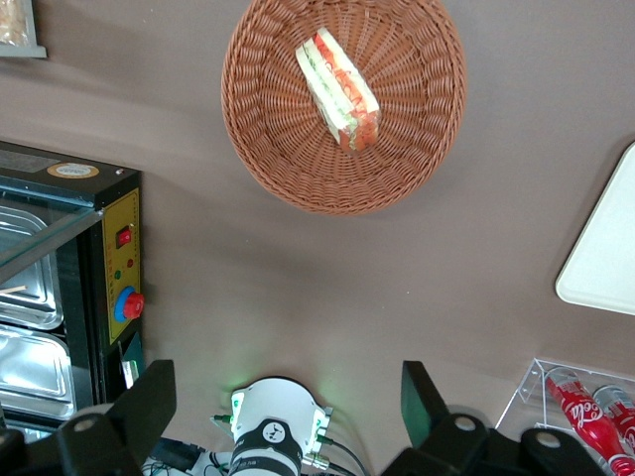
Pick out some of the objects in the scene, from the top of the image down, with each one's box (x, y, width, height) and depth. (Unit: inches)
1. brown wicker basket: [222, 0, 244, 215]; 18.7 in
2. wrapped sandwich: [296, 28, 84, 126]; 15.8 in
3. white tray: [556, 144, 79, 170]; 23.1 in
4. silver metal tray: [0, 205, 63, 125]; 22.9 in
5. silver metal tray: [0, 324, 75, 96]; 26.2 in
6. clear plastic bin: [496, 359, 139, 116]; 28.2 in
7. red soda bottle: [546, 367, 89, 109]; 23.3 in

